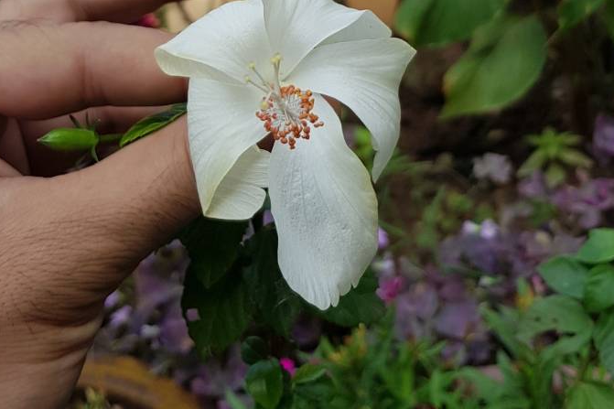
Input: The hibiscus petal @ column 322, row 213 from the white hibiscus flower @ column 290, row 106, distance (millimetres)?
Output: 31 mm
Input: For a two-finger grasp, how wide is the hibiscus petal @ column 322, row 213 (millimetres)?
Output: 27 mm
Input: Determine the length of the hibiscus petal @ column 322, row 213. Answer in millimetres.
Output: 55 mm
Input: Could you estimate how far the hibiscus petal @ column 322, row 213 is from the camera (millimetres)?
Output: 293 mm
